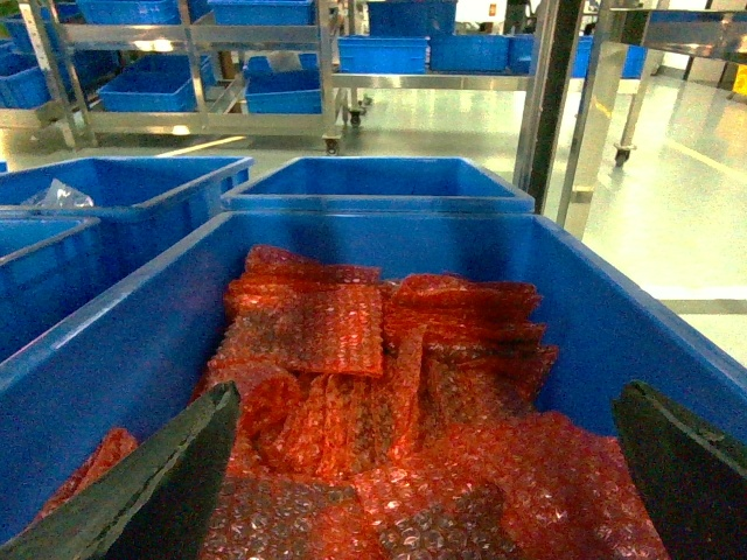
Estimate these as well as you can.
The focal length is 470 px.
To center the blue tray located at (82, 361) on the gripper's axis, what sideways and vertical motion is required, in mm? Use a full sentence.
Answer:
Move the gripper 170 mm to the left and 85 mm down.
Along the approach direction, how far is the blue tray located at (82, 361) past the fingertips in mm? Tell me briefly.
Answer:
Looks like 116 mm.
